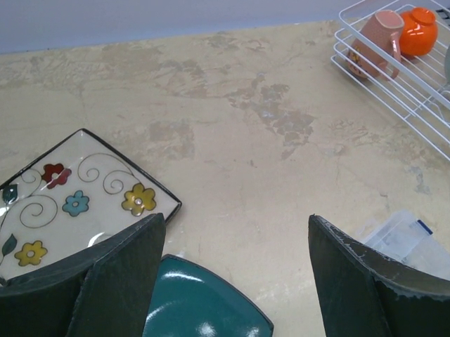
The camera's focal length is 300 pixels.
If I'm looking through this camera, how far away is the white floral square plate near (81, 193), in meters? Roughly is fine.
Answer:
0.43 metres.
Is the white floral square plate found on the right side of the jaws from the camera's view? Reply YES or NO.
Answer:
NO.
